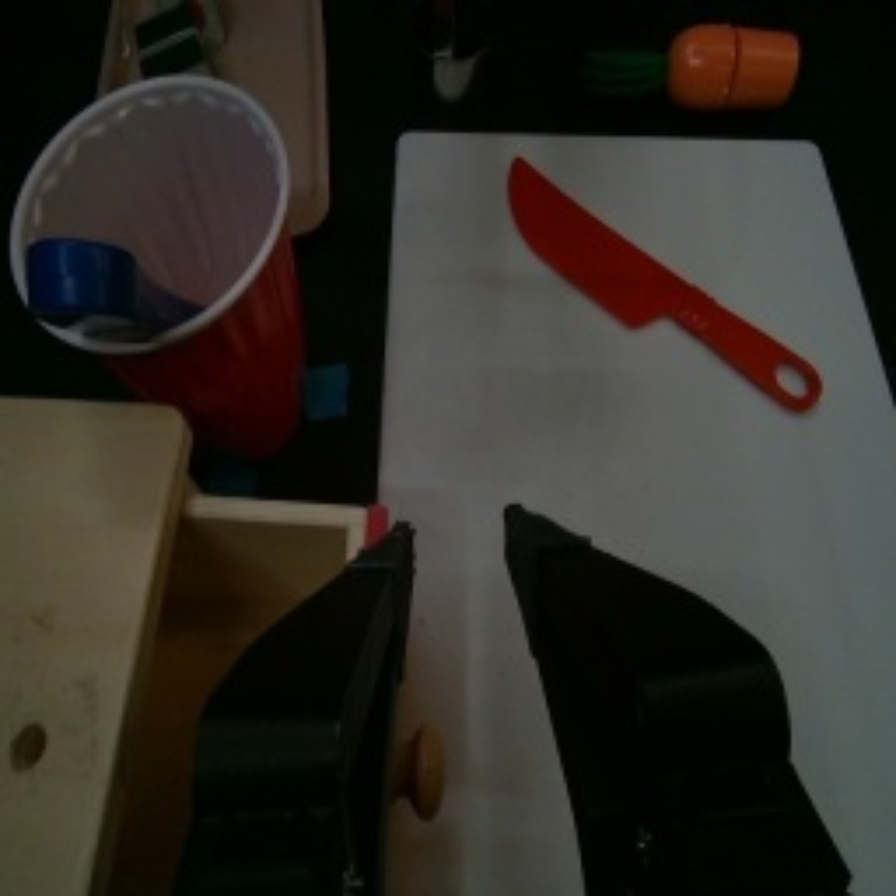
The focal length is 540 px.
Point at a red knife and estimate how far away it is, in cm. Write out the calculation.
Location: (617, 274)
Endpoints: (631, 328), (670, 274)
Apparent size = sqrt((670 - 631)^2 + (328 - 274)^2) = 67 px
Real size: about 3.4 cm
Distance = focal length * real size / apparent size = 540 * 3.4 / 67 = 27.4 cm
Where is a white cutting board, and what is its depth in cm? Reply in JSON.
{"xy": [505, 383], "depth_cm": 26.2}
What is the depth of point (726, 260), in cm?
28.9
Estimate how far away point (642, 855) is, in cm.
7.7
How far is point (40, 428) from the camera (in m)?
0.15
